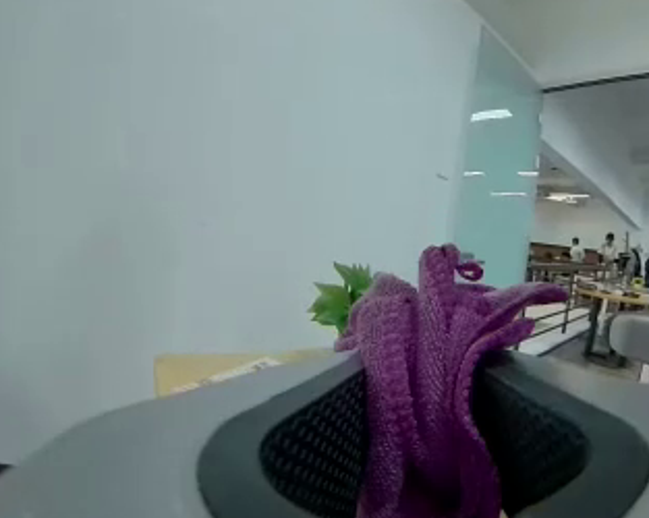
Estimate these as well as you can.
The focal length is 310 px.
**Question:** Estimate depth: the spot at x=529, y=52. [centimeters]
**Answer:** Around 168.1 centimetres.

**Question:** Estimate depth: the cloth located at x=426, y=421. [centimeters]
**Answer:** Around 8.8 centimetres.

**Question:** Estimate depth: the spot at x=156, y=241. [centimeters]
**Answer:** Around 94.0 centimetres.

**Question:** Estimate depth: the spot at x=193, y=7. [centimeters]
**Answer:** Around 81.3 centimetres.

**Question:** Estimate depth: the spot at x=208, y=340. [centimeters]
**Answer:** Around 105.9 centimetres.

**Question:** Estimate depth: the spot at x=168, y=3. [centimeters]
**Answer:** Around 77.9 centimetres.

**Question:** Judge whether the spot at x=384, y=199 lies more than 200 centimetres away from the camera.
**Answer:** No.

